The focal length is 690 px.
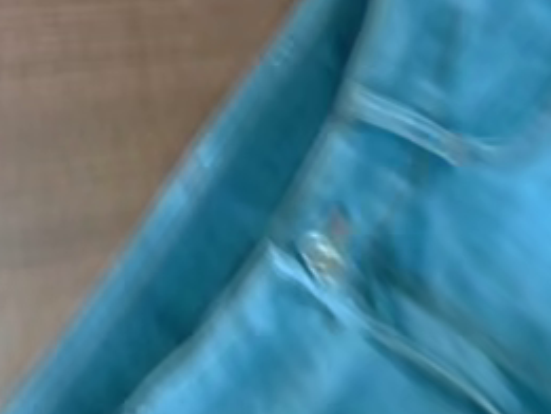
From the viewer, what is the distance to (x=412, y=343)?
0.273 m

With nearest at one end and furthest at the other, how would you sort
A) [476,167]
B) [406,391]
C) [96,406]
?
[96,406] < [406,391] < [476,167]

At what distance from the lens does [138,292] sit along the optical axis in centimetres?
25.5

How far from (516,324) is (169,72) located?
0.178 meters

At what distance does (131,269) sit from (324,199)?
3.10 inches

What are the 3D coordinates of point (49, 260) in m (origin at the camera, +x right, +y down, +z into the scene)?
(-0.080, 0.020, 0.252)

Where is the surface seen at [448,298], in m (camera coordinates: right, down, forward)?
(0.073, 0.039, 0.281)

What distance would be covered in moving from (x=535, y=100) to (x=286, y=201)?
13.0cm

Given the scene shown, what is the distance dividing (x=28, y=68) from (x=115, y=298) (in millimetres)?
91

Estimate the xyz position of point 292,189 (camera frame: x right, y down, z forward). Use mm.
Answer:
(7, -7, 273)

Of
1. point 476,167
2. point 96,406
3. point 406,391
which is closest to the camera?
point 96,406

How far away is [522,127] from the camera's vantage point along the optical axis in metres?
0.305

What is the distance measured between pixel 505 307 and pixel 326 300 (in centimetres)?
8.3

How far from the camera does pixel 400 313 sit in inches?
10.76

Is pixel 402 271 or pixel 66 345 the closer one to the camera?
pixel 66 345

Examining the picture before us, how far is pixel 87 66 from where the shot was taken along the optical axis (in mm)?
267

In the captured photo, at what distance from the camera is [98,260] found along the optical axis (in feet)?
0.838

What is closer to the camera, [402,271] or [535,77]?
[402,271]

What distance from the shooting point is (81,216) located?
25.7 cm

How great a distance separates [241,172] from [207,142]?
17 mm

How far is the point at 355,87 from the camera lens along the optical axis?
28.8cm

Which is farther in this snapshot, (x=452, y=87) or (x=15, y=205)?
(x=452, y=87)

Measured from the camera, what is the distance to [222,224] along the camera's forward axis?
266mm
